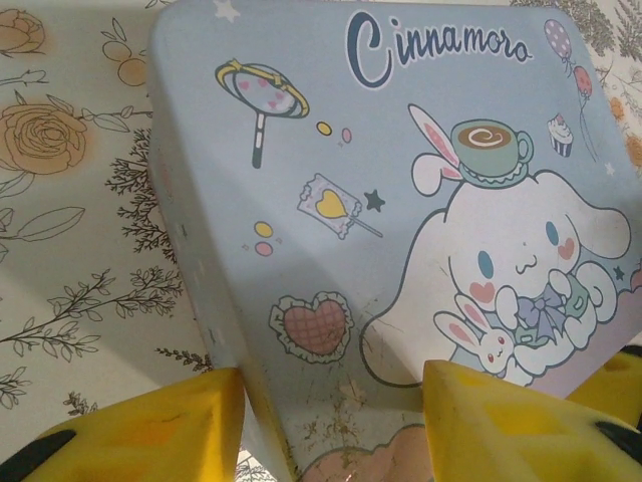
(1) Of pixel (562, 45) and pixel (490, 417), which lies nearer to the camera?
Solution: It looks like pixel (490, 417) is nearer.
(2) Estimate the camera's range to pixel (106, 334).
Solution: About 0.131 m.
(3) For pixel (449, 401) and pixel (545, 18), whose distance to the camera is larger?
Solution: It would be pixel (545, 18).
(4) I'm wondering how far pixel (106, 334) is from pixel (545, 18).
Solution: That's roughly 0.201 m.
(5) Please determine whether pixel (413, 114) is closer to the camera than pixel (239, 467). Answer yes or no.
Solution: yes
